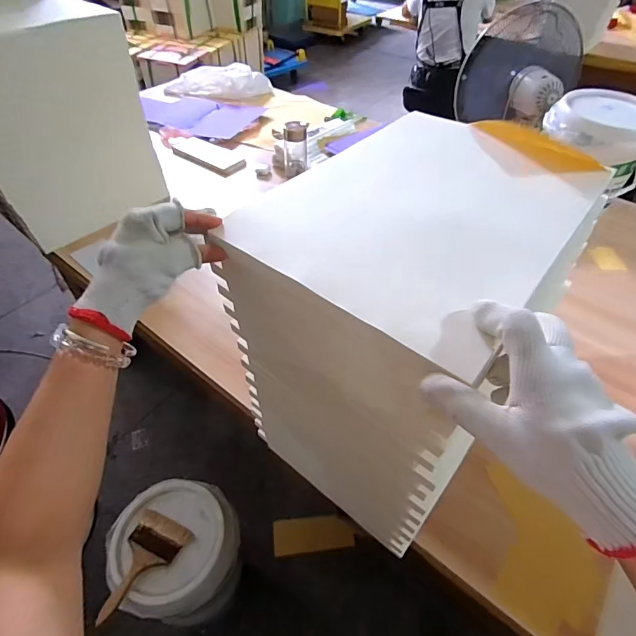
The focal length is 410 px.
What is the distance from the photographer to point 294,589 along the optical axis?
4.022ft

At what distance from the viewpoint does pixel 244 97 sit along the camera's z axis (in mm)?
1739

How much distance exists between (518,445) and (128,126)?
1.189 metres

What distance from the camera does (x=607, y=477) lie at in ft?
0.739

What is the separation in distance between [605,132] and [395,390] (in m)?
1.060

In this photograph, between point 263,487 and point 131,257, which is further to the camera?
point 263,487

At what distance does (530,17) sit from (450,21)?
1.007 m

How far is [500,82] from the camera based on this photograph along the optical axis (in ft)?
4.658

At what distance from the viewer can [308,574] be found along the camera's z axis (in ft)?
4.103

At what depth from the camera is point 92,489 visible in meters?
0.329

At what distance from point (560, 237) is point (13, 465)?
0.471 m

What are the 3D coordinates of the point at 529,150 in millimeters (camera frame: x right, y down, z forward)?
(262, -207, 505)

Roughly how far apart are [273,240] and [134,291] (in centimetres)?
12.6

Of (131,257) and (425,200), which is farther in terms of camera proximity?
(425,200)

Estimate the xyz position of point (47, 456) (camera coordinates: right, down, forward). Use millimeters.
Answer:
(-200, 103, 302)

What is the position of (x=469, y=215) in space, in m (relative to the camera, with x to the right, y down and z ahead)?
(0.143, -0.097, 0.386)

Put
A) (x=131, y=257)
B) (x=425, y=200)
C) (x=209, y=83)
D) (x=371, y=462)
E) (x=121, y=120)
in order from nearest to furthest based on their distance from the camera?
(x=131, y=257) < (x=425, y=200) < (x=371, y=462) < (x=121, y=120) < (x=209, y=83)

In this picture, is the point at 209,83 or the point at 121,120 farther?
the point at 209,83

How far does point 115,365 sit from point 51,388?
4.9 cm

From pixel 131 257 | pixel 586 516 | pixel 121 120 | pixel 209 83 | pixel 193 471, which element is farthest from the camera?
pixel 209 83

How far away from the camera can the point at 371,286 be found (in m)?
0.329

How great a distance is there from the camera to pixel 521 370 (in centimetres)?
25.1

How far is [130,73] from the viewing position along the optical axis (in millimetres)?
1022
